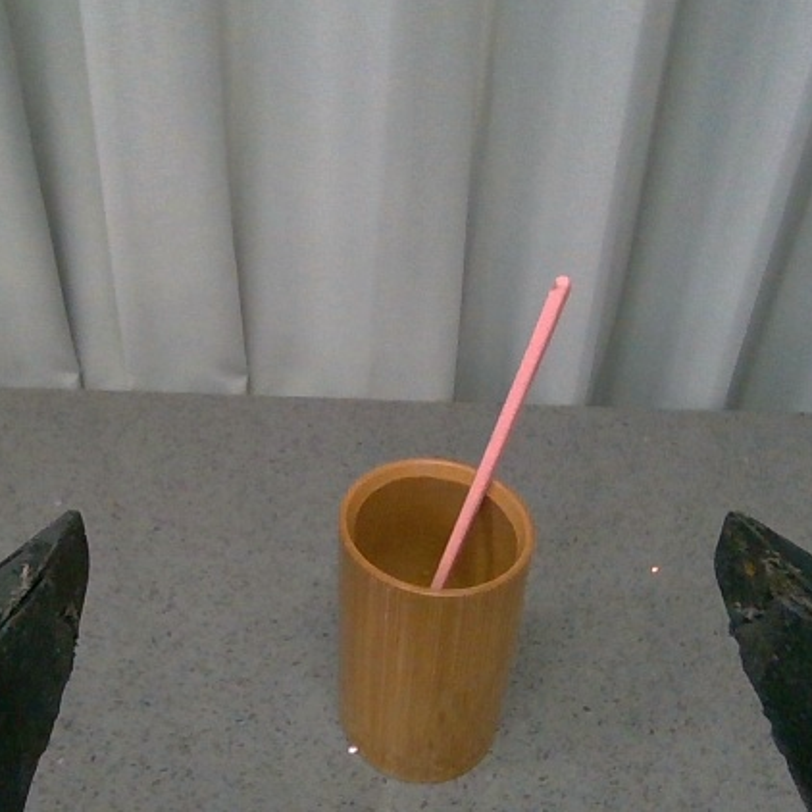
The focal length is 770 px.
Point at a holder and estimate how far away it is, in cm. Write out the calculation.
Pixel: (437, 660)
Opposite edges: (341, 620), (520, 620)
Apparent size = 520 − 341 = 179 px
Real size ≈ 7.5 cm
Distance = focal length × real size ÷ apparent size = 770 × 7.5 ÷ 179 = 32.3 cm
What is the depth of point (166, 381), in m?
0.636
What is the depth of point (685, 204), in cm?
58.2
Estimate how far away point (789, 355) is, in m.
0.652
